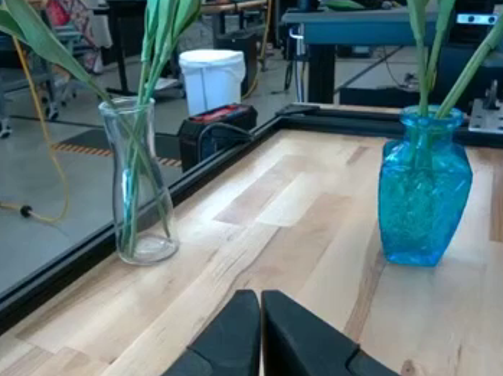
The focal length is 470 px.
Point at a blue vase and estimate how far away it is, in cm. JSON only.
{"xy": [425, 173], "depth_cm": 35.8}
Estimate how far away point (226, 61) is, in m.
3.078
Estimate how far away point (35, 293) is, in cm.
37.6
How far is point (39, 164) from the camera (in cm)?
321.2
